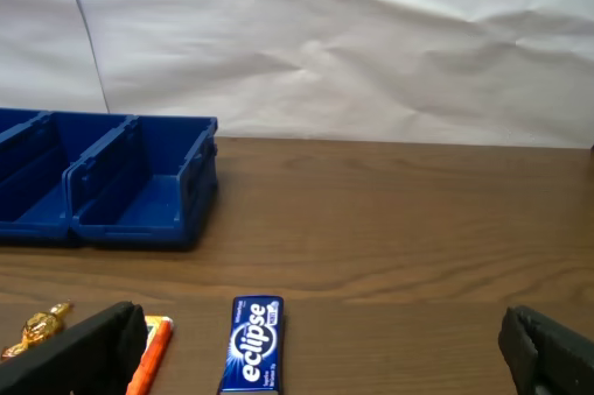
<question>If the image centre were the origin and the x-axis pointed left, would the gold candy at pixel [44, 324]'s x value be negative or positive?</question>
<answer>Positive.</answer>
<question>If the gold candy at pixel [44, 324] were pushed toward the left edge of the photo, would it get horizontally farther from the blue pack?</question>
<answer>Yes.</answer>
